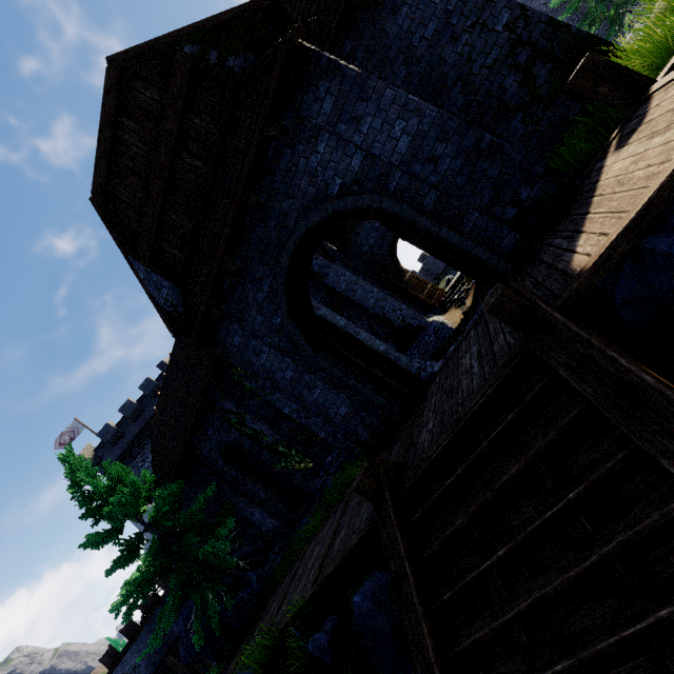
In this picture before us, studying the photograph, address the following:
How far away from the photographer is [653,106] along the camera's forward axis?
13.5 feet

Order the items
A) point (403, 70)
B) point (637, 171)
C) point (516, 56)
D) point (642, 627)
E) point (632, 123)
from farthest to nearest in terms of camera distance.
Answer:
point (403, 70)
point (516, 56)
point (632, 123)
point (637, 171)
point (642, 627)

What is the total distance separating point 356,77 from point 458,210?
8.96ft

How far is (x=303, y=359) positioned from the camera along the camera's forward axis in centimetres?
757

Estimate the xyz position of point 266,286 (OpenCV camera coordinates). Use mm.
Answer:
(-1520, -1085, 7312)

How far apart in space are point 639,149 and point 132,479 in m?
15.4

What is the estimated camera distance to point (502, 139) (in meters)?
7.59

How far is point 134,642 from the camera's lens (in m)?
27.0

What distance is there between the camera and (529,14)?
6.82m

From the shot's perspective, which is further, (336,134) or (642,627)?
(336,134)

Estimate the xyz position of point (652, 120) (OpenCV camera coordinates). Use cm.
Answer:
(360, -247, 385)

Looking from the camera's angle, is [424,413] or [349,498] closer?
[424,413]

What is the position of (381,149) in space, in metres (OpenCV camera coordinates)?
(0.76, -3.18, 5.71)

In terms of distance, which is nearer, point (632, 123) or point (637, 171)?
point (637, 171)

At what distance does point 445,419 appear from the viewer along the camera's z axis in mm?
4516

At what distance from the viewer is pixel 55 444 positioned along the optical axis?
31.2 meters

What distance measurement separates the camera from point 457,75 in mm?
7504

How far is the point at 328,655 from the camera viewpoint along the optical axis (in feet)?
13.8

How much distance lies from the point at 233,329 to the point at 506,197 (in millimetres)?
6068

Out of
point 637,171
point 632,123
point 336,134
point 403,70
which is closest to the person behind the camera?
point 637,171

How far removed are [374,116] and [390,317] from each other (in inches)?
398

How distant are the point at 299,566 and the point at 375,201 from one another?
9215mm

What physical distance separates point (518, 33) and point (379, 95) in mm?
4132
